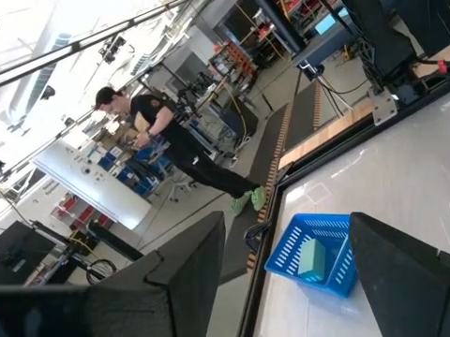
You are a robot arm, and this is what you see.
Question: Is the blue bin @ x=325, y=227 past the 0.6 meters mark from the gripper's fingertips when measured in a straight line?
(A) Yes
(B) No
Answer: B

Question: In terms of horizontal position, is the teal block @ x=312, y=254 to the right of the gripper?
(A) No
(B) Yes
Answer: B

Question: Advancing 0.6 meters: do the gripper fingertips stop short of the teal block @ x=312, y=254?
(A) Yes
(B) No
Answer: B

